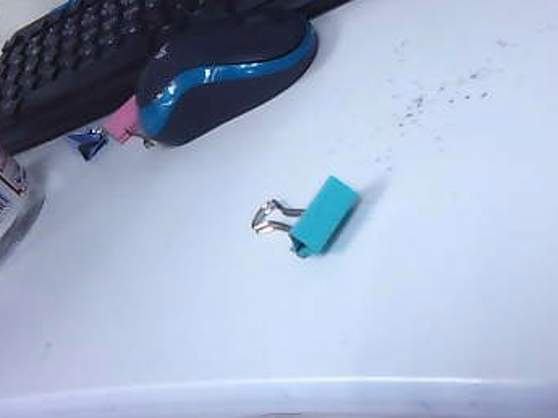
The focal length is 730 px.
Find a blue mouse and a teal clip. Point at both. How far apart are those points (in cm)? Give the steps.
Blue mouse: pixel (222, 65), depth ≈ 33.9 cm
Teal clip: pixel (324, 217), depth ≈ 24.3 cm
Difference across the image ≈ 8.2 cm
Depth difference = 33.9 - 24.3 = 9.6 cm
Straight-line distance = √(difference across the image² + depth difference²) = √(8.2² + 9.6²) = 12.6 cm
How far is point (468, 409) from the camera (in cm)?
19.0
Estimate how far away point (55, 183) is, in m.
0.42
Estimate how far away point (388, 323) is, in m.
0.21
